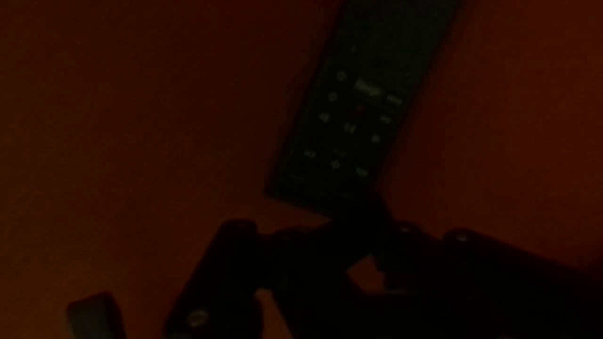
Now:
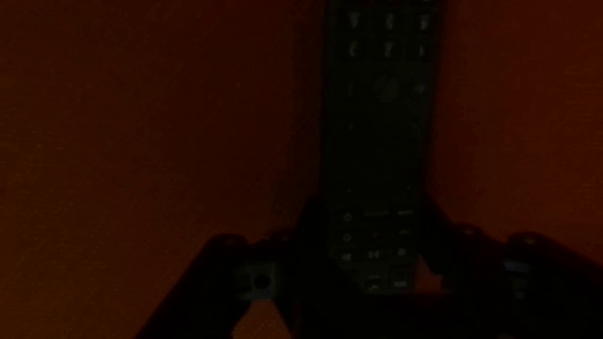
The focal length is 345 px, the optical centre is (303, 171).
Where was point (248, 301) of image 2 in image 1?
on the gripper
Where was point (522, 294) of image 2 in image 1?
on the gripper
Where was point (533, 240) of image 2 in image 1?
on the gripper
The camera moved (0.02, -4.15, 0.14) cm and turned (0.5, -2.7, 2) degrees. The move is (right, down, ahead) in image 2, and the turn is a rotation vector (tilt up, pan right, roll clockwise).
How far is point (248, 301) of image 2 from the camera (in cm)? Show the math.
In image 1: it moves with the camera, so can't triangulate
Estimated depth ≈ 11.9 cm
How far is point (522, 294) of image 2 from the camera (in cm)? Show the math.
In image 1: it moves with the camera, so can't triangulate
Estimated depth ≈ 11.6 cm
